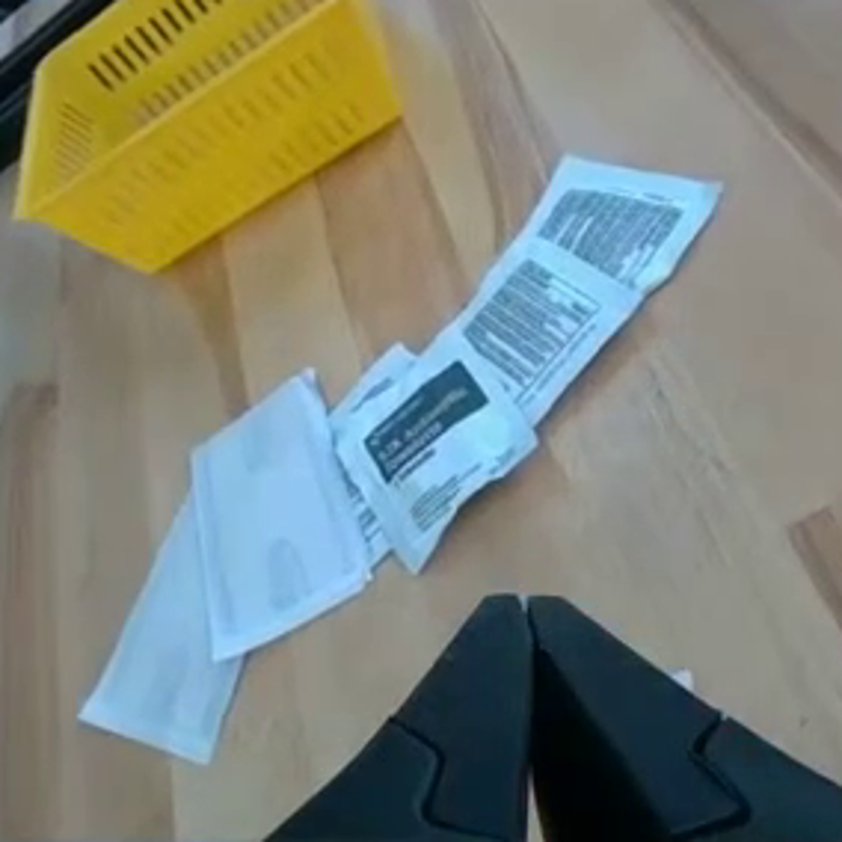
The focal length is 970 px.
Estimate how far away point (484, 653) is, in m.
0.089
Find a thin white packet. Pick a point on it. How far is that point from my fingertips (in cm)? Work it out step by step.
Where the fingertips would meet: at (545, 651), depth: about 10.9 cm
Thin white packet: at (440, 434), depth: about 26.8 cm
Forward = object depth - fingertip depth = 26.8 - 10.9 = 15.9 cm
Right of the fingertips: about -1.4 cm
Down from the fingertips: about -3.3 cm
Total distance = sqrt(forward^2 + right^2 + down^2) = sqrt(15.9^2 + (-1.4)^2 + (-3.3)^2) = 16.3 cm
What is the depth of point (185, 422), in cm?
34.0
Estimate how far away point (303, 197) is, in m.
0.366
